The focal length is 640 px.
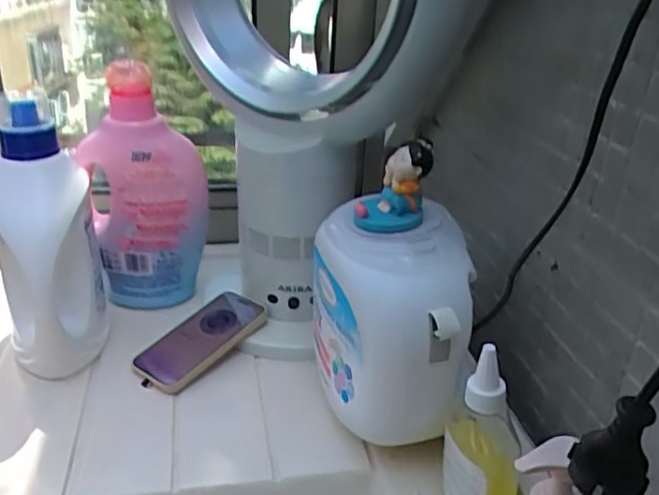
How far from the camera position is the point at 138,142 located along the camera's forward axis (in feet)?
2.188

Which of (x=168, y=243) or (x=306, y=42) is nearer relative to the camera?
(x=168, y=243)

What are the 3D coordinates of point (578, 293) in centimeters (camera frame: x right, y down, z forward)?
(21.1, 3.9, 55.1)

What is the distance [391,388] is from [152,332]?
31.4cm

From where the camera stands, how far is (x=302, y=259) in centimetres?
70.4

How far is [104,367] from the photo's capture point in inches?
27.36

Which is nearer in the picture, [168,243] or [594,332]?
[594,332]

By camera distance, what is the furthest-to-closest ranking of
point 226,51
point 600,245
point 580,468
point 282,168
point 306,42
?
point 306,42 > point 282,168 > point 226,51 > point 600,245 > point 580,468

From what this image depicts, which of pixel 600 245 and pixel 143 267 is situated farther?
pixel 143 267

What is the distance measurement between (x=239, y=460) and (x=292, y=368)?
0.498 feet

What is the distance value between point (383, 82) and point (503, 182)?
7.07 inches

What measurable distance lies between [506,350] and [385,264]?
207 millimetres

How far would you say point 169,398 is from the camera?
0.660m

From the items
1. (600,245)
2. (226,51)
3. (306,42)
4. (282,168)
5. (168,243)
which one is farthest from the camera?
(306,42)

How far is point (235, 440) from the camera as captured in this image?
0.615 metres

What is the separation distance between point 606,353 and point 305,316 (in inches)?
13.97

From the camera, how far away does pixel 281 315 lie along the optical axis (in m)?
0.763

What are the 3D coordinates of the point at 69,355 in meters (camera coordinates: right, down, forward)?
(-0.272, 0.113, 0.661)

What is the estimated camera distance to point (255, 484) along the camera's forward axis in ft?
1.920

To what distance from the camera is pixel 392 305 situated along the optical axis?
1.736 feet

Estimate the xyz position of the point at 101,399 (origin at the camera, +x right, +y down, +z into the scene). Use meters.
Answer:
(-0.243, 0.162, 0.675)

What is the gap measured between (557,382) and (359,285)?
198mm

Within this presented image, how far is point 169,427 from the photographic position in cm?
63.5
